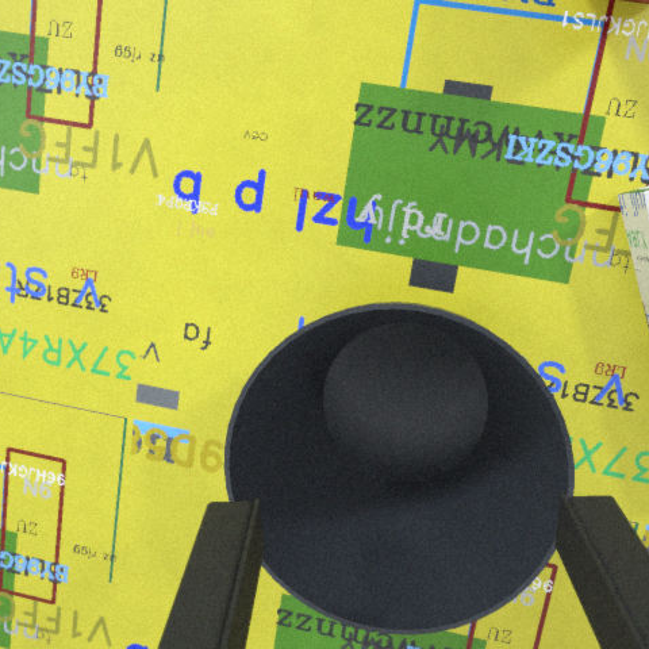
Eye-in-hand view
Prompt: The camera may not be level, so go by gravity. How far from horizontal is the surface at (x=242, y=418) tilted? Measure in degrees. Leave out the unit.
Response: 83

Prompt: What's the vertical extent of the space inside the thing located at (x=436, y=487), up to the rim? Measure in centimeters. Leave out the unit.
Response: 6.1

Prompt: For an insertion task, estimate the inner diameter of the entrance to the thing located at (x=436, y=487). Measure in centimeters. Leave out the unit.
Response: 8.3

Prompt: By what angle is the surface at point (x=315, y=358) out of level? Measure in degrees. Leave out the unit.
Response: 75

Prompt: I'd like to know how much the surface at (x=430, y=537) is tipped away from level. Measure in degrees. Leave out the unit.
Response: 76

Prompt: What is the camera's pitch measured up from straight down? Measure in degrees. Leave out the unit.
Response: 14

